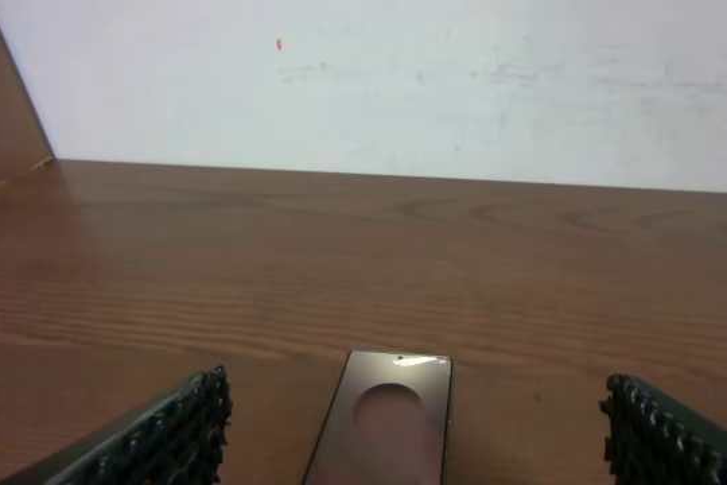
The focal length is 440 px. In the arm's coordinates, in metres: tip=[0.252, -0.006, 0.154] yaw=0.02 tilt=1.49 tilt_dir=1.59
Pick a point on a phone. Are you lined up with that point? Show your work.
Phone: pixel (381, 439)
Spot straight below the gripper: below the picture
Offset right in the picture: about -0.021 m
Offset up in the picture: about 0.097 m
Picture right, in the arm's axes = (cos(yaw), sin(yaw)) = (cos(0.02), sin(0.02)) = (1.000, 0.020)
Picture up, in the arm's axes = (-sin(yaw), cos(yaw)) = (-0.020, 1.000)
Move = offset right * picture right + offset up * picture up = -0.021 * (1.000, 0.020) + 0.097 * (-0.020, 1.000) = (-0.023, 0.097) m
Target = tip + move = (0.252, -0.006) + (-0.023, 0.097) = (0.229, 0.091) m
Length of the move = sqrt((-0.023)^2 + 0.097^2) = 0.100 m
Lined up (within 0.02 m)? 0.100 >= 0.02, so no
